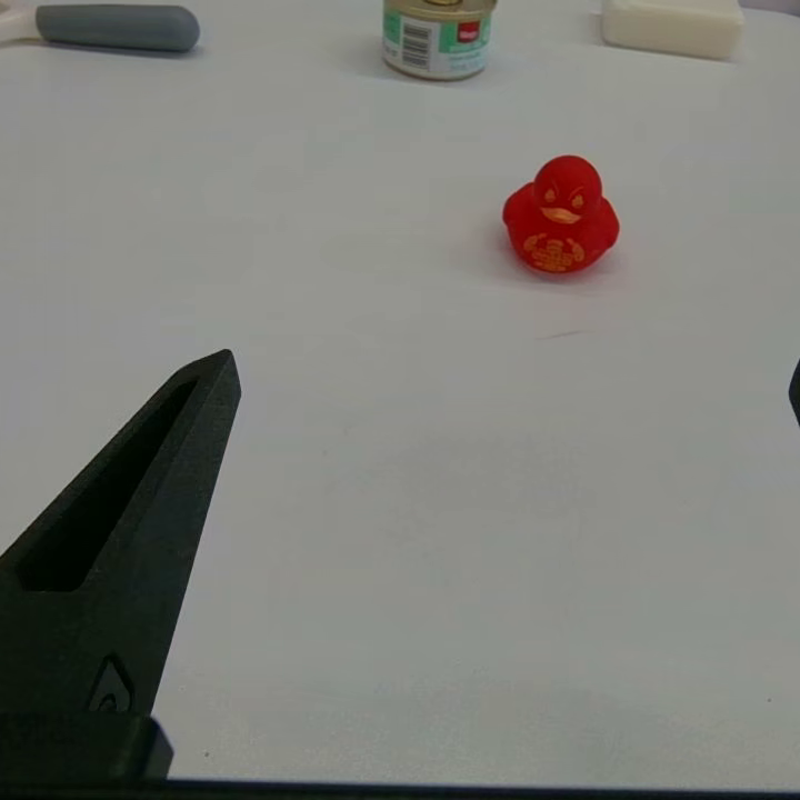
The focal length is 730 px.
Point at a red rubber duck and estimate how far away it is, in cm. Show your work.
Position in the image: (560, 220)
Endpoints: (539, 171), (580, 269)
Size in the image = sqrt((580 - 539)^2 + (269 - 171)^2) = 106 px
True size ≈ 5.0 cm
Distance from the camera = focal length * true size / size in the image = 730 * 5.0 / 106 = 34.4 cm
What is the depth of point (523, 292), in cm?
34.4
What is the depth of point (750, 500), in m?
0.271
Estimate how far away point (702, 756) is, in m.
0.209
